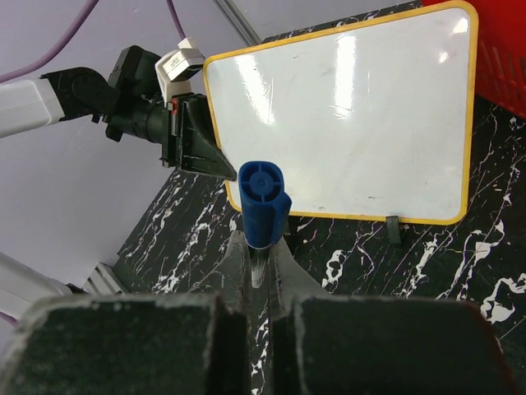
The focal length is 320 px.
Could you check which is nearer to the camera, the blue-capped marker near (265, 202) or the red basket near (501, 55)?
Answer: the blue-capped marker
